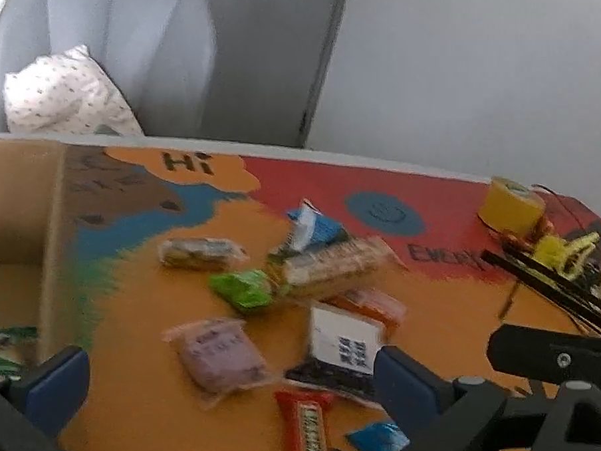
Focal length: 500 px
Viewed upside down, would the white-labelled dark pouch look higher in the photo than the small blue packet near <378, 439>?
no
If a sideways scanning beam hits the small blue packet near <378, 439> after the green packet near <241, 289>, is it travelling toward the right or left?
right
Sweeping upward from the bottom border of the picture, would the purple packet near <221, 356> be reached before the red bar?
no
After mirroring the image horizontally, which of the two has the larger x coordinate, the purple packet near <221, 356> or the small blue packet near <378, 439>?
the purple packet
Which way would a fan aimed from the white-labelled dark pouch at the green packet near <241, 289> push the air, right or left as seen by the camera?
left
